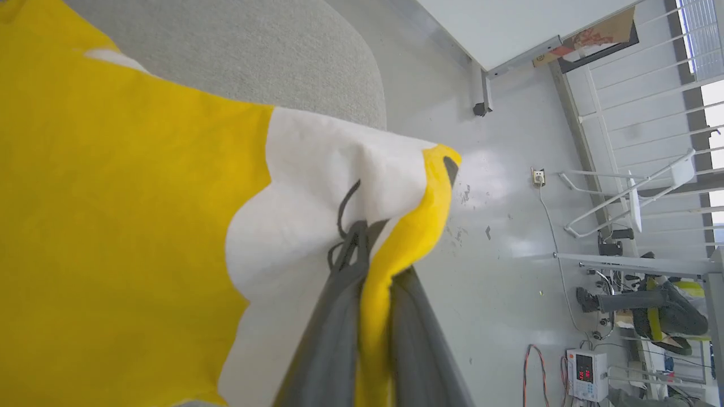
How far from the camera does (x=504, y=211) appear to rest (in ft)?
4.137

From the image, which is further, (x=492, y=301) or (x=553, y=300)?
(x=553, y=300)

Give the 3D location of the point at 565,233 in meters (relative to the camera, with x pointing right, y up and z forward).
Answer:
(1.281, -0.189, 1.747)

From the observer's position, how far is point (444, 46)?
1.215 m

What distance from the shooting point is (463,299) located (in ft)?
3.127

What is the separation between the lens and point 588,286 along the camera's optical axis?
1.838m

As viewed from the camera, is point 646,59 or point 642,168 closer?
point 646,59

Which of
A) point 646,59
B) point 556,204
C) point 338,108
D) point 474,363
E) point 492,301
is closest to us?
point 338,108

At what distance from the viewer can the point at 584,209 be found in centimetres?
209.9

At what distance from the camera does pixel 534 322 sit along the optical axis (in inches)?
49.44

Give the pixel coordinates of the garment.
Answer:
(125,226)

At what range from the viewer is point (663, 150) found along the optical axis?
6.949ft

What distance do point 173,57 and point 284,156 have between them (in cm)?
11.5

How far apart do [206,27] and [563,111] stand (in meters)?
2.825

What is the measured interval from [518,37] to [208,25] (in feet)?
4.087

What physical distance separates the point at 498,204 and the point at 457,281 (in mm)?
486

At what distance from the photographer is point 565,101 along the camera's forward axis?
2319 mm

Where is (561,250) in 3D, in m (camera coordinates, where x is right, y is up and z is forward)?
(1.176, -0.278, 1.641)
